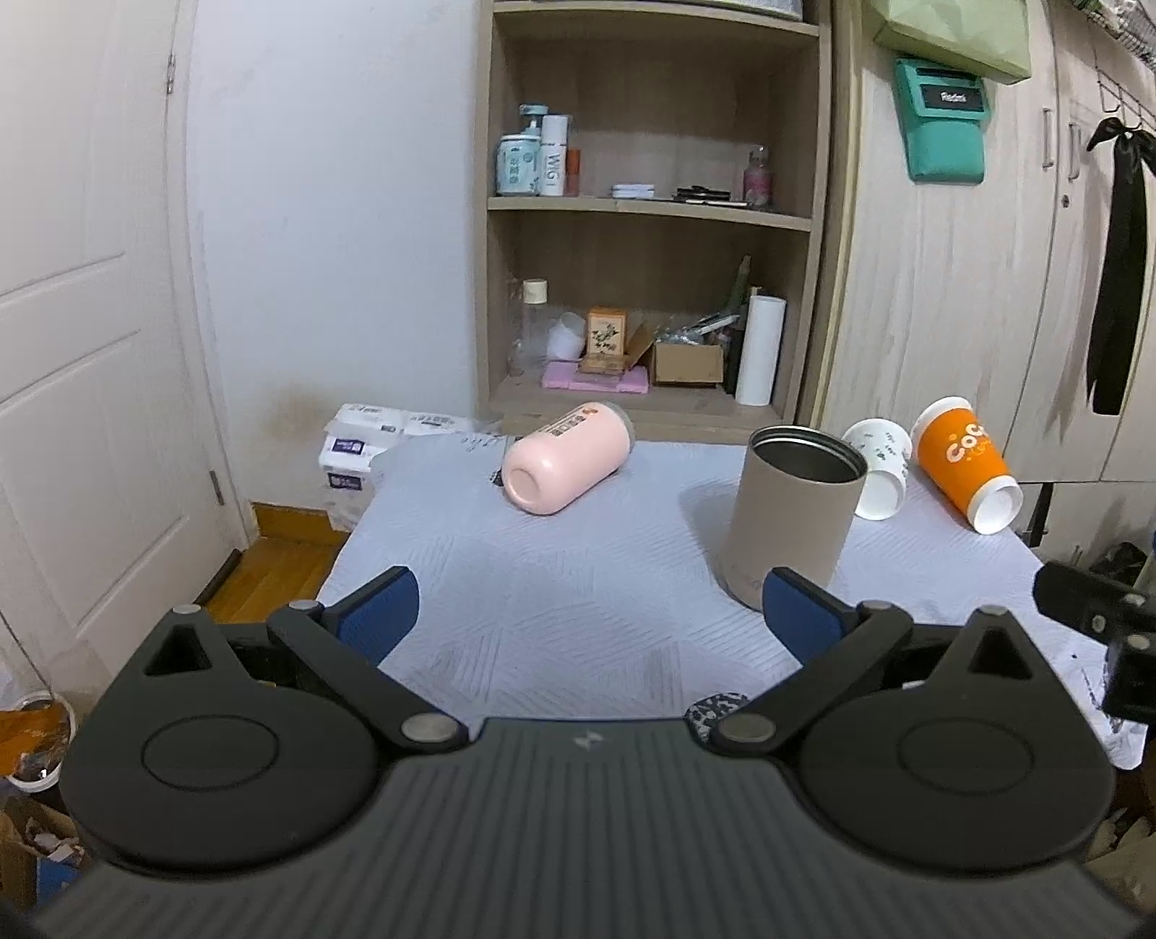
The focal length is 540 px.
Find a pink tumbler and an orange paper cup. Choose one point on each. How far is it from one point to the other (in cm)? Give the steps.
Pink tumbler: pixel (576, 451), depth ≈ 40.8 cm
Orange paper cup: pixel (953, 445), depth ≈ 43.9 cm
Gap in the image plane ≈ 36.9 cm
Depth gap = 43.9 − 40.8 = 3.1 cm
Distance = √(gap in the image plane² + depth gap²) = √(36.9² + 3.1²) = 37.0 cm
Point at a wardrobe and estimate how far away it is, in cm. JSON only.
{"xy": [969, 291], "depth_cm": 62.1}
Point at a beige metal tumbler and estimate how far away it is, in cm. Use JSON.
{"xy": [800, 484], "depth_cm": 27.5}
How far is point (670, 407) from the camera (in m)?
0.852
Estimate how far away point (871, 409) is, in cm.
72.2
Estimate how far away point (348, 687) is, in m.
0.067
